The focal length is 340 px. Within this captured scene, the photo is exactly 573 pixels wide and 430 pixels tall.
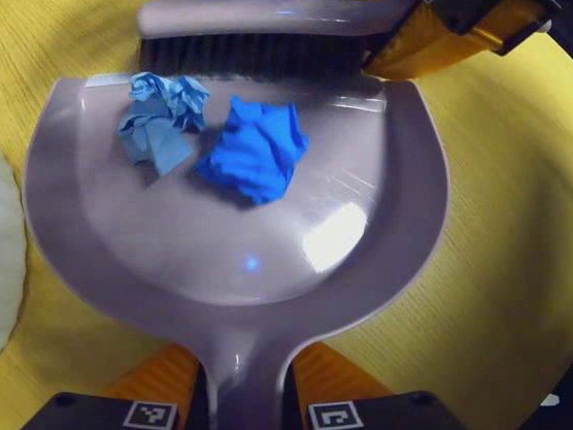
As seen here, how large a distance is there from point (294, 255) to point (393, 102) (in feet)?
0.387

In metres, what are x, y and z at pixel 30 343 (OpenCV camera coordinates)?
(-0.162, 0.097, 0.150)

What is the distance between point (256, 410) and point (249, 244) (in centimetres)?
9.0

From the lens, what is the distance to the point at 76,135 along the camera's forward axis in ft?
0.487

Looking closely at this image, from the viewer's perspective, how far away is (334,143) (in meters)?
0.177

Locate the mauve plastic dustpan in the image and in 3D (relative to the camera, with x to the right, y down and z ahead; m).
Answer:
[243,250], at (-0.021, 0.020, 0.162)

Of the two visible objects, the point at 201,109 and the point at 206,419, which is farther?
the point at 201,109

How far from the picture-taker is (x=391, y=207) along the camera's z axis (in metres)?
0.174

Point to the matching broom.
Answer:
(265, 33)

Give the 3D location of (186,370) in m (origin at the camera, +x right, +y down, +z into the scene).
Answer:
(-0.033, 0.062, 0.099)

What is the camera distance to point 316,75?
0.571ft

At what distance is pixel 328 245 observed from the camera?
0.170 meters

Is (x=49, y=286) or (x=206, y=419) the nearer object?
(x=206, y=419)

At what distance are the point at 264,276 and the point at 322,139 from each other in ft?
0.289

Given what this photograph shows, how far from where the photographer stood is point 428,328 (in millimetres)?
203

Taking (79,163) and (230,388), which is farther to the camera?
(79,163)

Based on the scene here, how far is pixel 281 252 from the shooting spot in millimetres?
165

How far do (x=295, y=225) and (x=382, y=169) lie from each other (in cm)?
6.3

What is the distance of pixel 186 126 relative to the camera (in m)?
0.158
